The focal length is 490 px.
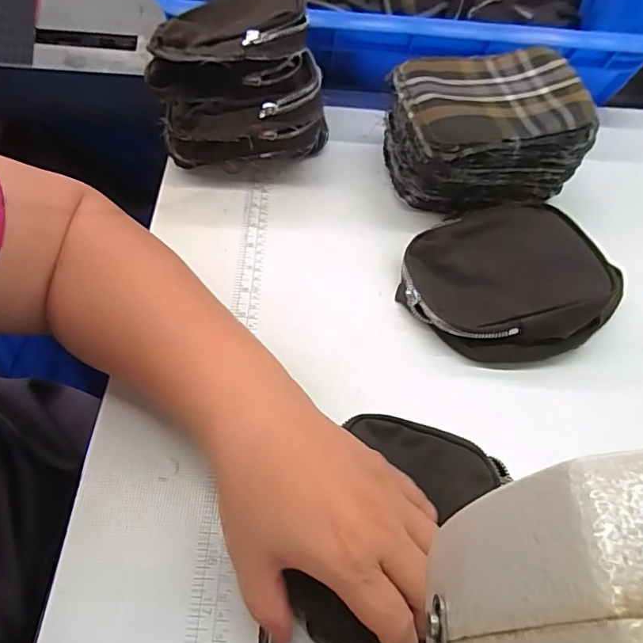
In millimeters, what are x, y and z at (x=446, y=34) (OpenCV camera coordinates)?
(124, -285, 536)

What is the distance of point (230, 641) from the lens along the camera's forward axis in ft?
0.792

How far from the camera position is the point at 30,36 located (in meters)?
0.698

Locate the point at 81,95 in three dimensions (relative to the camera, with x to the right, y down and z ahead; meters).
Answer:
(-0.285, -0.262, 0.594)

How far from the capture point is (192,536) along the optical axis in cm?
27.3

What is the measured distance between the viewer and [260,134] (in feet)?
1.451

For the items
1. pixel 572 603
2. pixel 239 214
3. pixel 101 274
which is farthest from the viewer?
pixel 239 214

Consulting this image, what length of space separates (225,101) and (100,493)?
338 millimetres

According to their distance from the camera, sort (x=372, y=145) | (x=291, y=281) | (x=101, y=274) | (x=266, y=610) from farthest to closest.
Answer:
(x=372, y=145) → (x=291, y=281) → (x=101, y=274) → (x=266, y=610)

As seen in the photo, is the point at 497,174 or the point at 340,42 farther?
the point at 340,42

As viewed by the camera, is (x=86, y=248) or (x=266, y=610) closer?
(x=266, y=610)

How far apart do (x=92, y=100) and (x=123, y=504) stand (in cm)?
51.0

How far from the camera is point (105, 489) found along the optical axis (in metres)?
0.288

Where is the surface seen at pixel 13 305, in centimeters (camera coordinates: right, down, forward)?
(-19.3, -0.9, 29.7)

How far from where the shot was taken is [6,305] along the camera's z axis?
0.963 feet

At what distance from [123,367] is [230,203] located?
8.43 inches

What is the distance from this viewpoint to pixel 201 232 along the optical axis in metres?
0.435

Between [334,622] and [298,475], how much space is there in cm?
8.4

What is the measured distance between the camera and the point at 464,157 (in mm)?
411

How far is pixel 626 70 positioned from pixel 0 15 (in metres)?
0.791

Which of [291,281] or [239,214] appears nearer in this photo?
[291,281]

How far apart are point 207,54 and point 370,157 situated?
18.2cm

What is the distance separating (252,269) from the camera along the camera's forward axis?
1.344ft
